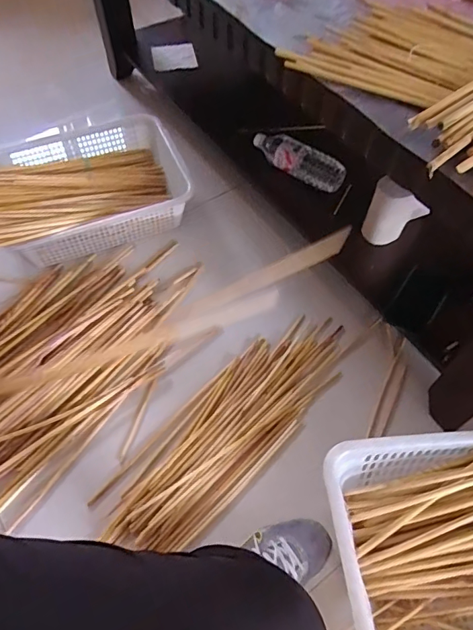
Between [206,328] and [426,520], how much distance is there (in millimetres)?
511

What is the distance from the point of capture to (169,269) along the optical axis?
1.028 metres

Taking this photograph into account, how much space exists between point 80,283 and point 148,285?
152 mm

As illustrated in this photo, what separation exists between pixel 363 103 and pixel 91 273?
0.662 meters

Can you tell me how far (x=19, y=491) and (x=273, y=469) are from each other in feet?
1.409

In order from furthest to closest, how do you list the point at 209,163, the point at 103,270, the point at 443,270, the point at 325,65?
1. the point at 209,163
2. the point at 103,270
3. the point at 443,270
4. the point at 325,65

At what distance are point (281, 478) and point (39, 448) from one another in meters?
0.427

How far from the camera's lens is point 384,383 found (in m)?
0.893

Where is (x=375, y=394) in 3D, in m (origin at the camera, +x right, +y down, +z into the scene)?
(0.267, 0.153, 0.883)

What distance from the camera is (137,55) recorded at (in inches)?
53.81

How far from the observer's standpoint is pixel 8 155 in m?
1.071

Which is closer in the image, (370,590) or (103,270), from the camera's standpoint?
(370,590)

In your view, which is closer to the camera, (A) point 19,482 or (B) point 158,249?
(A) point 19,482

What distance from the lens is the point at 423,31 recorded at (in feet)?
2.090

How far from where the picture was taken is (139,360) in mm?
894

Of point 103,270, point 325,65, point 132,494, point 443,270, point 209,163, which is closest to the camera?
point 325,65

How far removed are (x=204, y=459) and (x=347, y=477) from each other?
0.238 metres

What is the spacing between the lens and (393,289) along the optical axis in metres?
0.914

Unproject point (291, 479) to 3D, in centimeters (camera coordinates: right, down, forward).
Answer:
(9.7, 28.7, 79.9)

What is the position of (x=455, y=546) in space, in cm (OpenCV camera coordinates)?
(30.8, 32.5, 64.4)

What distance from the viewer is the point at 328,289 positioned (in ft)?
3.200

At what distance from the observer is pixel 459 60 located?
0.606m

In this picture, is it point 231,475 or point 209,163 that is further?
point 209,163
